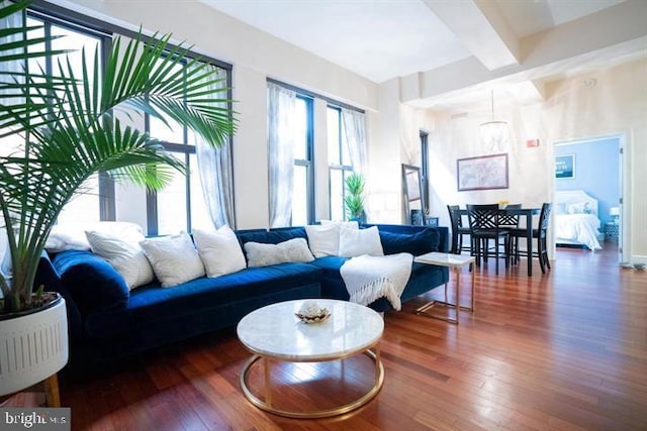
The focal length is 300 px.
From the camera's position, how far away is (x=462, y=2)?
276cm

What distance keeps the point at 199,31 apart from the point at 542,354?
13.5ft

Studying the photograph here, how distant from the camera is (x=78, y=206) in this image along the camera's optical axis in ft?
8.49

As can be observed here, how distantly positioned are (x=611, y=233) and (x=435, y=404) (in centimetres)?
798

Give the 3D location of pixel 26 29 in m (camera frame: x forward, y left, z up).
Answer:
(0.93, 0.91, 0.57)

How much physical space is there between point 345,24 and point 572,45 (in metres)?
2.73

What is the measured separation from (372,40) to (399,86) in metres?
1.37

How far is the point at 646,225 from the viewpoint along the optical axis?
14.8ft

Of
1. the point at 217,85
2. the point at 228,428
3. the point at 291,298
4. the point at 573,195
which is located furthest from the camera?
the point at 573,195

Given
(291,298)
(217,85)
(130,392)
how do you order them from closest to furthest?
(130,392) < (291,298) < (217,85)

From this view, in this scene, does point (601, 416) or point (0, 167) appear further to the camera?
point (601, 416)

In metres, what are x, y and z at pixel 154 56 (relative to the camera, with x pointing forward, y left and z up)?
(1.39, 0.79, 0.74)

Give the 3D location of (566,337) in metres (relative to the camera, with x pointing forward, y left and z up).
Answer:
(2.26, -1.83, -0.92)

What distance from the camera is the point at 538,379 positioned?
1.74 meters

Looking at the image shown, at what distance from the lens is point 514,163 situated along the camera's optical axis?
222 inches

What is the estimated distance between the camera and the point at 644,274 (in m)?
4.02

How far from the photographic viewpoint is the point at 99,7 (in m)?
2.55

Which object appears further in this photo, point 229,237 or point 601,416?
point 229,237

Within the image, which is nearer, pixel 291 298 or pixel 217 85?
pixel 291 298

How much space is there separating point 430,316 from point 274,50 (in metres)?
3.57

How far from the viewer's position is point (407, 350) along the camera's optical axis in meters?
2.12

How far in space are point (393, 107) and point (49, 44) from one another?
445 centimetres

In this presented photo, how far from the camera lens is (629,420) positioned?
141cm
